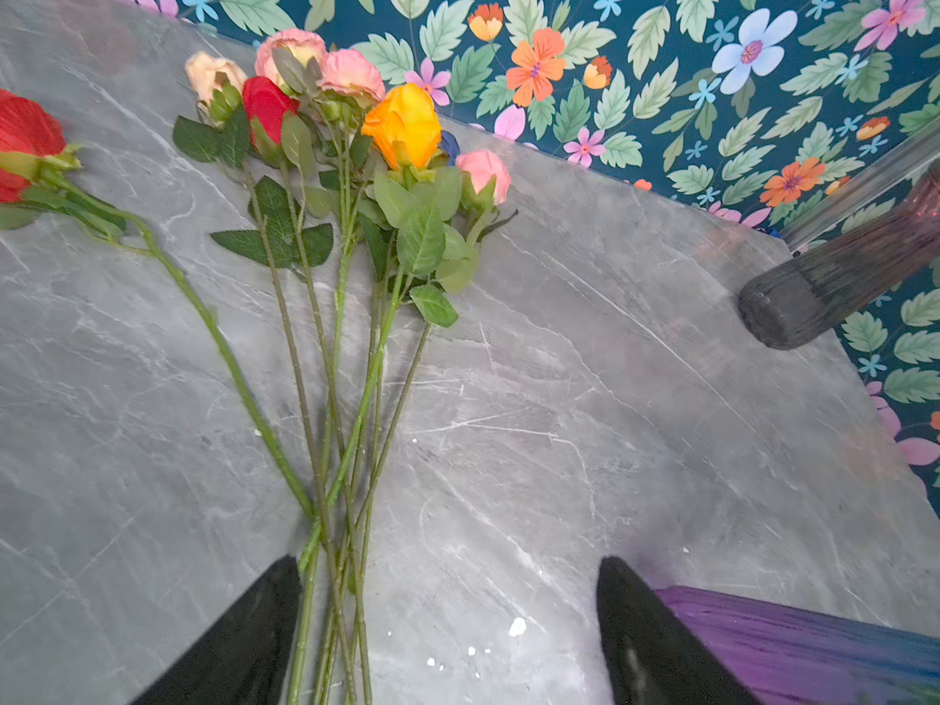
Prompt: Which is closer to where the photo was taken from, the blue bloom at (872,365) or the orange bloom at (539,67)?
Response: The orange bloom.

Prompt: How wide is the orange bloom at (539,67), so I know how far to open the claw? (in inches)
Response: ~2.6 in.

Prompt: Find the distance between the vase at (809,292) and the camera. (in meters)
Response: ~0.479 m.

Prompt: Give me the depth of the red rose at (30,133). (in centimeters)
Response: ~25.4 cm.

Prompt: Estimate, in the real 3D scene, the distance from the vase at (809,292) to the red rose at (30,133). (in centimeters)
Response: ~74.8 cm.

